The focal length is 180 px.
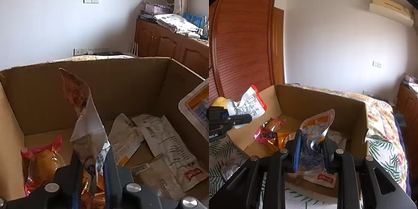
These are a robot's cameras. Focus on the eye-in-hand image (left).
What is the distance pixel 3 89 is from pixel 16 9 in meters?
1.655

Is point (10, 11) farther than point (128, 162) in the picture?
Yes

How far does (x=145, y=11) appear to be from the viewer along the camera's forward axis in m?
1.861

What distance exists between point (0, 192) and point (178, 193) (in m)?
0.222

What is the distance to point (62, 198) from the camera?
0.074 metres

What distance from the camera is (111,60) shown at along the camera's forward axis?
0.278 m

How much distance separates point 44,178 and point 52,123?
11.3cm

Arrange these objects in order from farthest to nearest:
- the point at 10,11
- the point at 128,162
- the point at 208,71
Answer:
the point at 10,11 → the point at 208,71 → the point at 128,162

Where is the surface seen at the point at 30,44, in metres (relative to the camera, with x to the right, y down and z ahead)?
(-0.753, -0.622, 1.703)

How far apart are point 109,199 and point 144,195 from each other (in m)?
0.016

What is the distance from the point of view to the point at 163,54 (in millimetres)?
1718

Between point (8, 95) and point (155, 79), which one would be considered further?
point (155, 79)

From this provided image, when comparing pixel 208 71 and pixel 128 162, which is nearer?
pixel 128 162

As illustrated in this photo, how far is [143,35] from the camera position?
194.9 cm

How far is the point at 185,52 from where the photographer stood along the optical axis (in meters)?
1.457

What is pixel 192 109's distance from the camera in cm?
16.9

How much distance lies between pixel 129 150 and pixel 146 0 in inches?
83.96

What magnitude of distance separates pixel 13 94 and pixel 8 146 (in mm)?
89

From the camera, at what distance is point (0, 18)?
1413 mm

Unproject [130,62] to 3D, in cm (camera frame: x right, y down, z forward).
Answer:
(4.3, -6.9, 29.3)

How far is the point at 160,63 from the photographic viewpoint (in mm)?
318

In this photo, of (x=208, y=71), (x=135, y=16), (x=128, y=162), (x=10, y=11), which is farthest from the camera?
(x=135, y=16)

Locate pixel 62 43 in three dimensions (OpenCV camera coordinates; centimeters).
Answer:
(-44.3, -65.7, 184.5)
